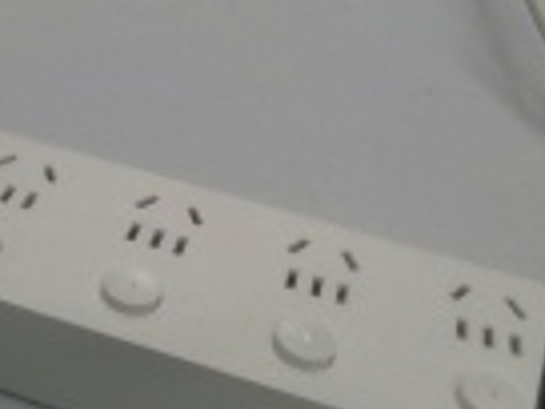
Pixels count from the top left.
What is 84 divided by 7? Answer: 84 divided by 7 is 12.
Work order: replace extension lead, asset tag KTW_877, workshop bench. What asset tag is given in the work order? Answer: KTW_877
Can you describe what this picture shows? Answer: It is a slightly blurry close-up of a white power strip with a row of sockets and buttons, lying at an angle against a plain grey surface.
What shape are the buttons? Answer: Round, like small discs
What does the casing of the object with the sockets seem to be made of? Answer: It seems to be made of plastic.
Could you check which is nearer to the camera, the point at (326, 234) or the point at (66, 58)? Answer: the point at (326, 234)
